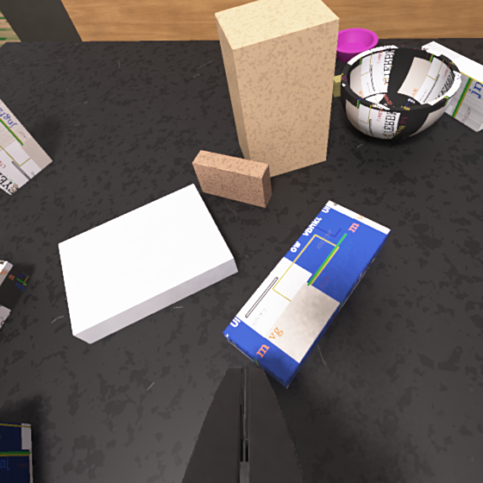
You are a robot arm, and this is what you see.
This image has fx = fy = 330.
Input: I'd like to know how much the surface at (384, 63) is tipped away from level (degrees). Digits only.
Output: 83
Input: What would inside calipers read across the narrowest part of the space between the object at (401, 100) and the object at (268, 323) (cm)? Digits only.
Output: 7.6
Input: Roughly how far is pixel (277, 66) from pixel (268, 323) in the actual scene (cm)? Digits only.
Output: 16.4
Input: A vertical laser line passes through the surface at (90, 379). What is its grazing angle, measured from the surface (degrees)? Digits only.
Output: 90
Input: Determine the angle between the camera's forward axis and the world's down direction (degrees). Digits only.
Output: 33
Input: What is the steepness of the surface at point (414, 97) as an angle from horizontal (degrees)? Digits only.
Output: 52
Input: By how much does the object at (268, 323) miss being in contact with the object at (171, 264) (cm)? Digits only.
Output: 2.7
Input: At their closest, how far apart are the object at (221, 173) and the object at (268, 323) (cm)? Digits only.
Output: 4.6
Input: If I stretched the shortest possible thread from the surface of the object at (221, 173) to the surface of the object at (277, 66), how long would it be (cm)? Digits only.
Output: 0.9
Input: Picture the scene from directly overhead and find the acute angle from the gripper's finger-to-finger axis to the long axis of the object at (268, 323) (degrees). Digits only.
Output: 52
